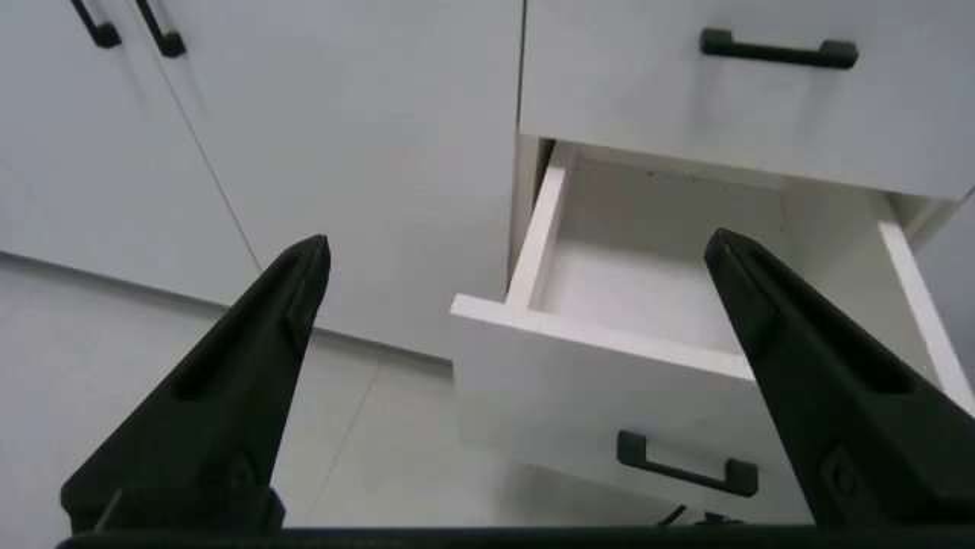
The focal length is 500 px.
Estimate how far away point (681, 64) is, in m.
0.394
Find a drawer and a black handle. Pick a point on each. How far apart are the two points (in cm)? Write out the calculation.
Drawer: pixel (864, 127), depth ≈ 39.2 cm
Black handle: pixel (838, 54), depth ≈ 34.8 cm
Difference in the image plane ≈ 6.5 cm
Depth difference = 39.2 - 34.8 = 4.4 cm
Distance = √(difference in the image plane² + depth difference²) = √(6.5² + 4.4²) = 7.8 cm
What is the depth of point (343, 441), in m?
0.814
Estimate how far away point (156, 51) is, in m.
0.516
